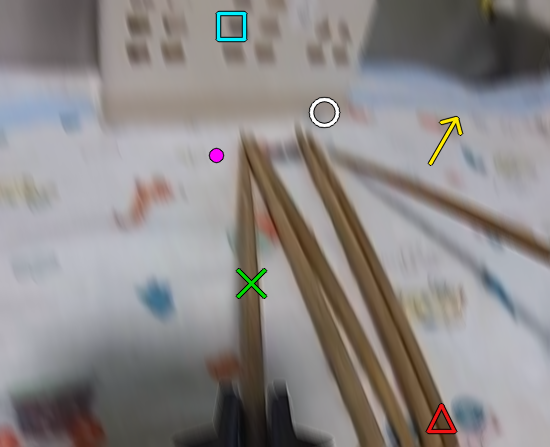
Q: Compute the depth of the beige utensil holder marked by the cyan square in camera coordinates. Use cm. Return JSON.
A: {"value_cm": 26.9}
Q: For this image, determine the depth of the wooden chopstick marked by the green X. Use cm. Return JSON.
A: {"value_cm": 18.2}
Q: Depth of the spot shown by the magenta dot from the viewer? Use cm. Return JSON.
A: {"value_cm": 27.4}
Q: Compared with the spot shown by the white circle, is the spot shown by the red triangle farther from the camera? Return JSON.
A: {"value": false}
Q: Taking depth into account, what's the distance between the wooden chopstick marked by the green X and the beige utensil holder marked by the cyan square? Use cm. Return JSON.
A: {"value_cm": 17.4}
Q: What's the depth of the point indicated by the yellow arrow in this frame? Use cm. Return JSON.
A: {"value_cm": 41.1}
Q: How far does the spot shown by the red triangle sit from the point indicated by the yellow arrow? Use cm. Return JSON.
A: {"value_cm": 33.3}
